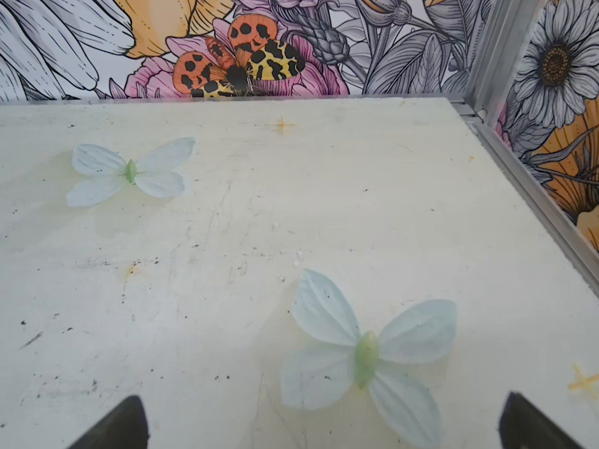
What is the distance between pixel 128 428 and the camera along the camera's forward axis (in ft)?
0.29

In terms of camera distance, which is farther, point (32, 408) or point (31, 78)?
point (31, 78)

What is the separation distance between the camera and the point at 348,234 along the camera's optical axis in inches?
10.49

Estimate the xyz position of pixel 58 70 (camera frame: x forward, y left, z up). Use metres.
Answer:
(0.407, 0.265, 0.160)

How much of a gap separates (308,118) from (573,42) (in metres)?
0.27

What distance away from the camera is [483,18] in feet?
1.32

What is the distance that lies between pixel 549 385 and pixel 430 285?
8.1cm

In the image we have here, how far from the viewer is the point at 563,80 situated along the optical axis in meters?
0.34

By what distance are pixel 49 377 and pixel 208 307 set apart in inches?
3.33

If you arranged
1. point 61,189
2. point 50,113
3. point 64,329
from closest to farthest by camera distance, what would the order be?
point 64,329, point 61,189, point 50,113

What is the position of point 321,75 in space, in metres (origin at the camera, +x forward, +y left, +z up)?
(0.433, -0.029, 0.173)

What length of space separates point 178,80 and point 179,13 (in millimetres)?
71

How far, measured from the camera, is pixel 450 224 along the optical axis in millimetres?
273

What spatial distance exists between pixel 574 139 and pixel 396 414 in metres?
0.32

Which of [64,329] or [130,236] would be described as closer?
[64,329]

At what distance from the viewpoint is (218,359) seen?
0.20 meters

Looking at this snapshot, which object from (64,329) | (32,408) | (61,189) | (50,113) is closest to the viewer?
(32,408)

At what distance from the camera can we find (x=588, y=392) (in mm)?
189

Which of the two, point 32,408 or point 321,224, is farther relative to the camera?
point 321,224

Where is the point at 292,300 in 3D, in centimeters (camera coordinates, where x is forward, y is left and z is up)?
(22.9, 0.3, -4.5)

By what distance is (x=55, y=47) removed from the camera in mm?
390

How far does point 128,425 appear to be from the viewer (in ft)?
0.29

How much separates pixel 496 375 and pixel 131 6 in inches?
17.26
